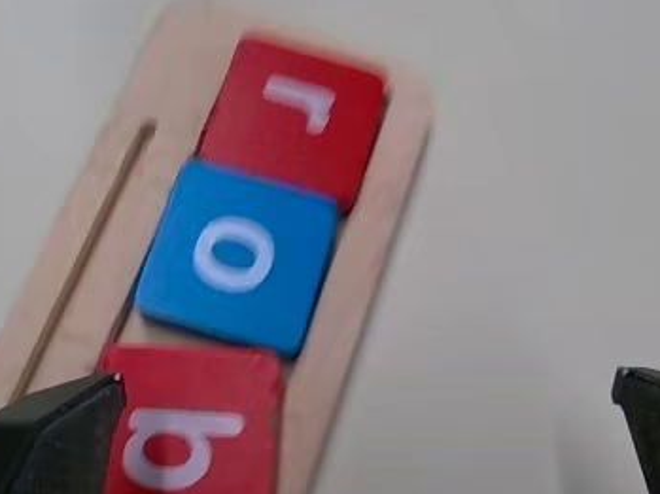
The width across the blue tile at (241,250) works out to 3.1 cm.
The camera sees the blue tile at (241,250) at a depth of 13.6 cm.
